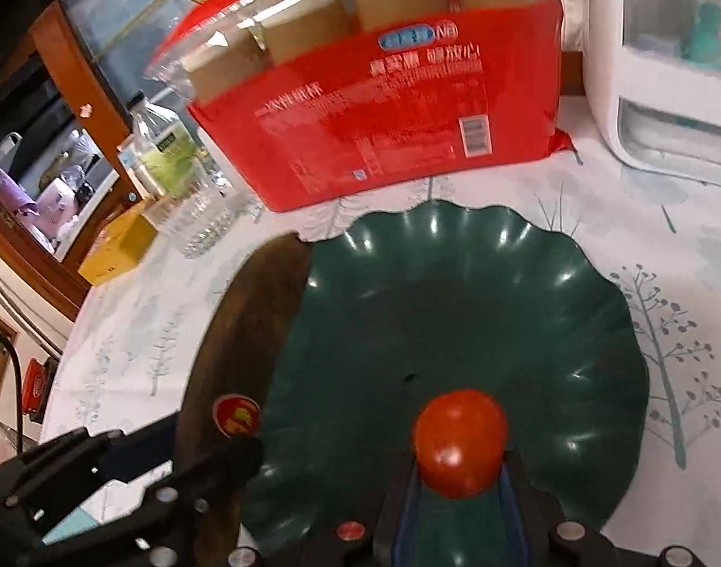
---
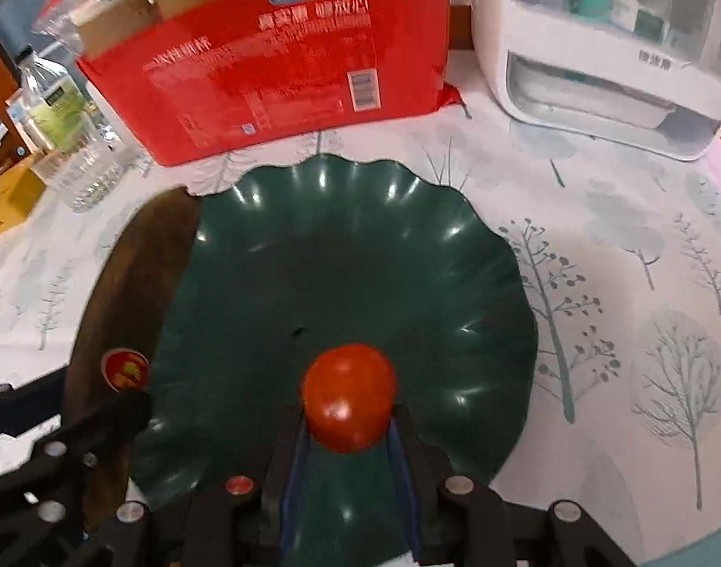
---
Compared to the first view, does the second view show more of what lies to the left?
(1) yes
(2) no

2

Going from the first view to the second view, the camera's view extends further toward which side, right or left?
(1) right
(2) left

1

